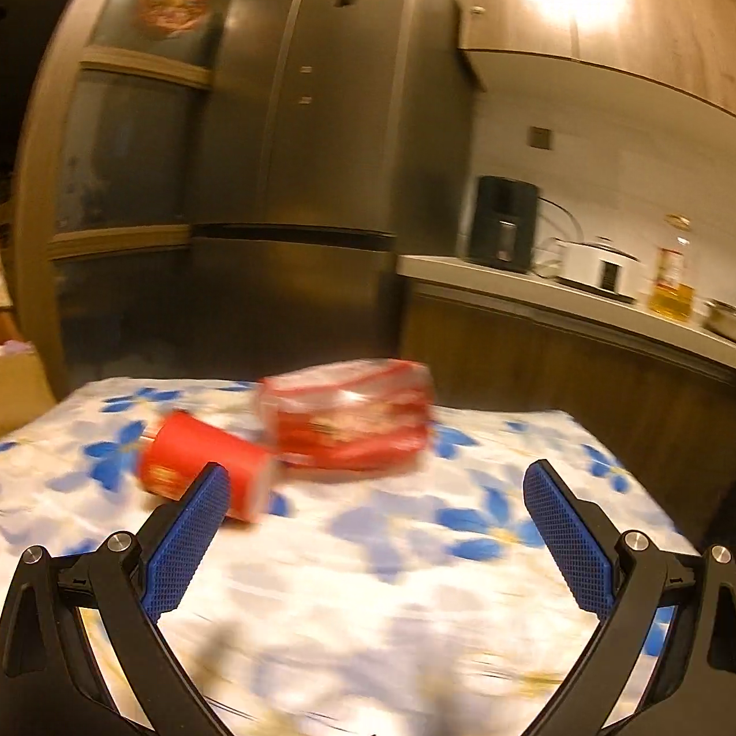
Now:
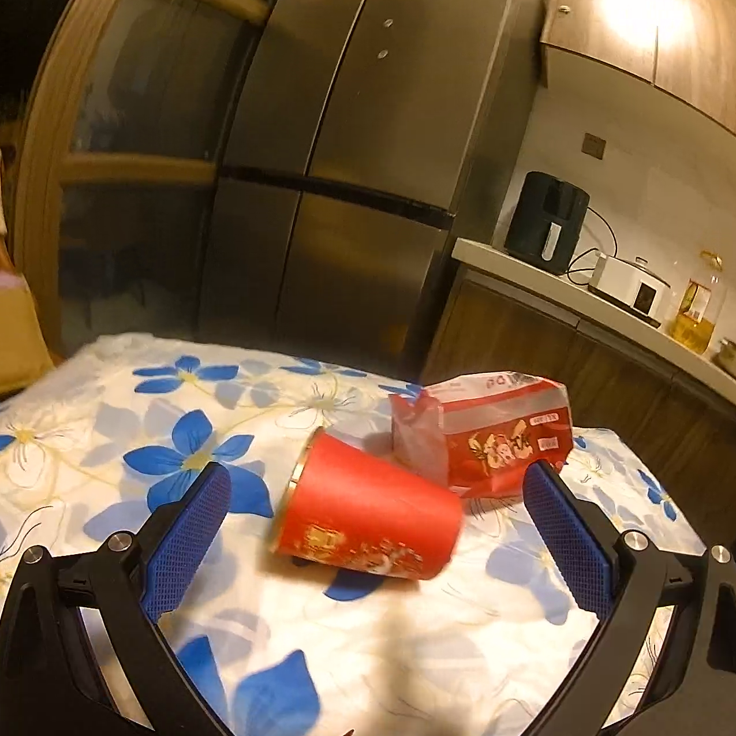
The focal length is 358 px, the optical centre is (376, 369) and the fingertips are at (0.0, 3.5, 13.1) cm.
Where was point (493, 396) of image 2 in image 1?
[345, 382]
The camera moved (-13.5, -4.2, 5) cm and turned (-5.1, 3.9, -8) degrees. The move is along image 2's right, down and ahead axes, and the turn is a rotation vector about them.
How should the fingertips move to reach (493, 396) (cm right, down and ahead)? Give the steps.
Same point in image 1: (345, 382)
Lens distortion: small
With the camera's turn undone = (345, 382) rotated by (5.1, -3.9, 8) degrees = (321, 344)
Parallax in x = 321 - 493 = -172 px
Pixels from centre = 321 - 376 = -55 px
Depth = (focal length × move right - pixels from centre × move ahead) / parallax = (358 × (-13.5) - (-55) × 5) / (-172) = (-4833 - (-275)) / (-172) = -4558 / (-172) = 26.5 cm
Right of the camera ≈ 9.0 cm
Down from the camera ≈ 2.1 cm
From the fingertips = (right, down, depth) - fingertips = (9.0, 2.1, 26.5) - (0.0, 3.5, 13.1) = (9.0, -1.4, 13.4) cm
Would the fingertips close on that exact spot? no
